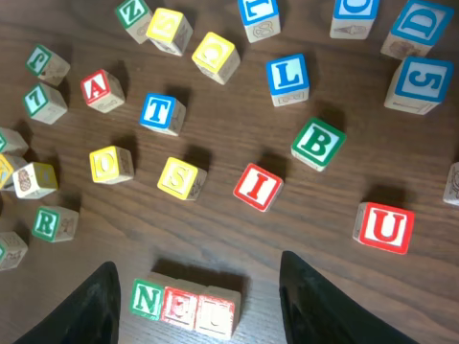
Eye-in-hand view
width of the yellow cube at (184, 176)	3.8 centimeters
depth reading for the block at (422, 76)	21.8 centimeters
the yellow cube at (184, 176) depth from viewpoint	26.9 centimeters
